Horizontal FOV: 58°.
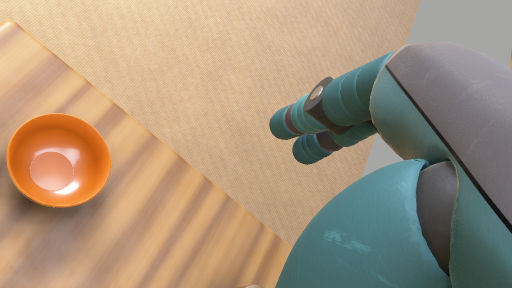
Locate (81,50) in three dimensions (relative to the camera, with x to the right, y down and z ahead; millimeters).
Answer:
(-583, -312, 1542)

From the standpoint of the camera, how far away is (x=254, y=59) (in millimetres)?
2002

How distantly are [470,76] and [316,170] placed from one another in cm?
191.5

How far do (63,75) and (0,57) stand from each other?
0.070 meters

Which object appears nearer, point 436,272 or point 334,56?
point 436,272

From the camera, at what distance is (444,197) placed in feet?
0.254

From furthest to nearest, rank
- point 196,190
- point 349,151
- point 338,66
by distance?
point 338,66 → point 349,151 → point 196,190

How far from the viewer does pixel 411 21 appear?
2941 mm

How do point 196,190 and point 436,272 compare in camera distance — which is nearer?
point 436,272

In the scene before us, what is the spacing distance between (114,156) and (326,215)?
51.9cm

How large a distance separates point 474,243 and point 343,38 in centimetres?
248.3

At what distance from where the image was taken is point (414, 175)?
3.25 inches

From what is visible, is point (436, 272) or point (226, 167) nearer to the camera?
point (436, 272)

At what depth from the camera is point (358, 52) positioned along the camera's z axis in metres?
2.480

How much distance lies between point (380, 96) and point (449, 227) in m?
0.047

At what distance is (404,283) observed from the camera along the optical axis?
79 millimetres

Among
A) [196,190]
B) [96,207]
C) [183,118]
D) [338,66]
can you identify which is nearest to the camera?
[96,207]

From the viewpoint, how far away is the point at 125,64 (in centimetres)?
162.1

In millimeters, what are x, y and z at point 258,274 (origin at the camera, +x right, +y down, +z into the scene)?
(3, 180, 636)

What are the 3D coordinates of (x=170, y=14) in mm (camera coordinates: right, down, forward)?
(-336, -509, 1816)

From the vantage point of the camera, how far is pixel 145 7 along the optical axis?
175.7 centimetres

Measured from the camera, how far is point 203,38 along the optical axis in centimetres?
187.3

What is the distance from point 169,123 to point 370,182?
1.593 m
